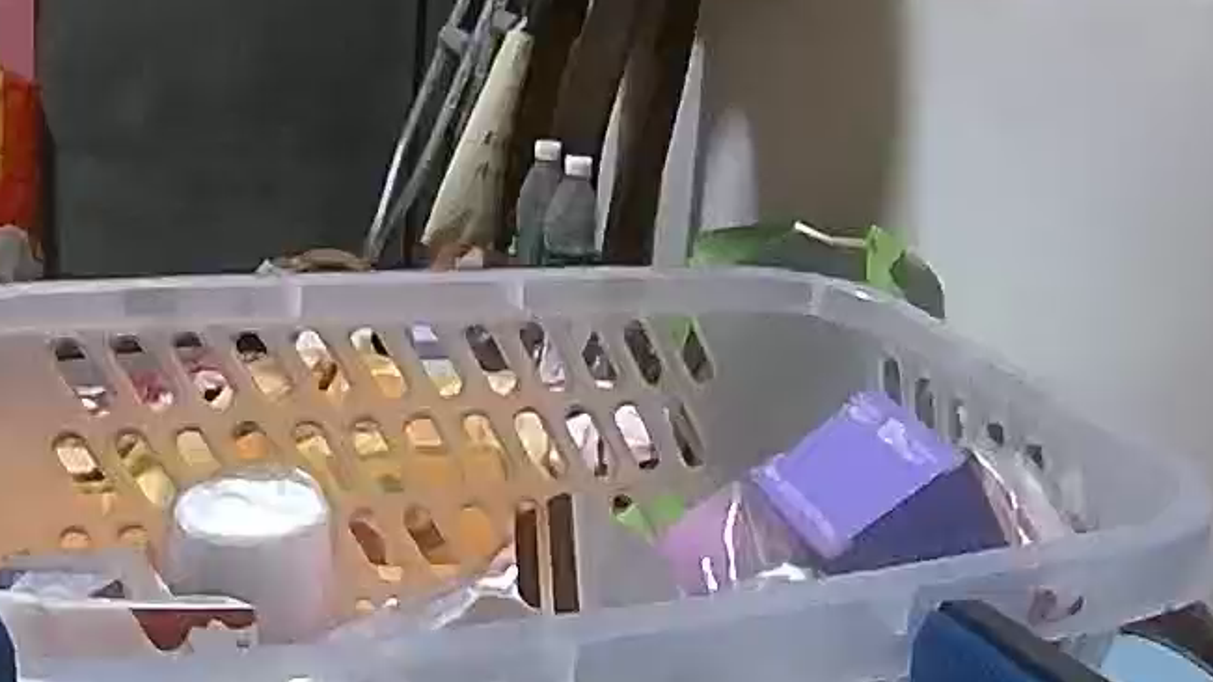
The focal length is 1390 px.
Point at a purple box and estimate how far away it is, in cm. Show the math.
Location: (869, 492)
Opposite edges: (811, 555), (956, 450)
Size in the image = √((956 − 811)² + (555 − 450)²) = 179 px
Physical size ≈ 3.8 cm
Distance from the camera = focal length × physical size / size in the image = 1390 × 3.8 / 179 = 29.5 cm
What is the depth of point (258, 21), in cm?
262.5
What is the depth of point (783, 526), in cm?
30.2
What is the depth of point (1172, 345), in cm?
91.8
